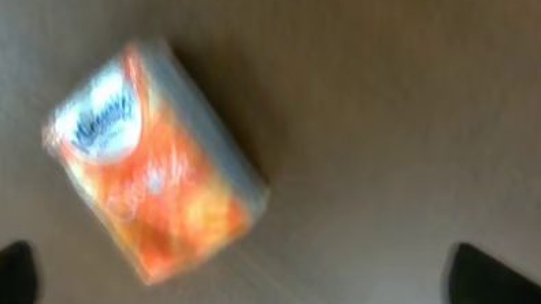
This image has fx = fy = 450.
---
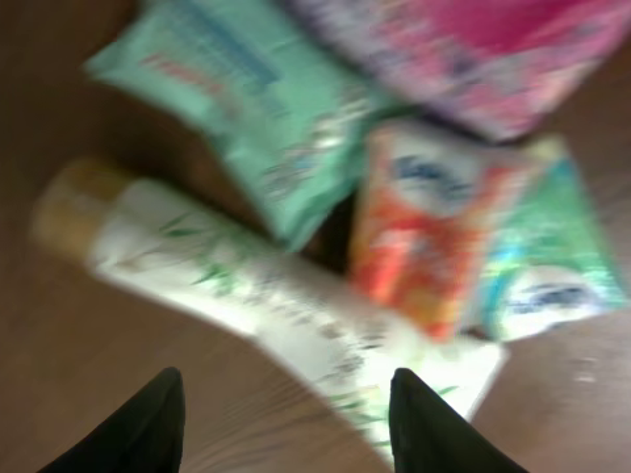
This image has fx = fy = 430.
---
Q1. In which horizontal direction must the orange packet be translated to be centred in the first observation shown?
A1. Right

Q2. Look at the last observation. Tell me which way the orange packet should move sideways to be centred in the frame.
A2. Left

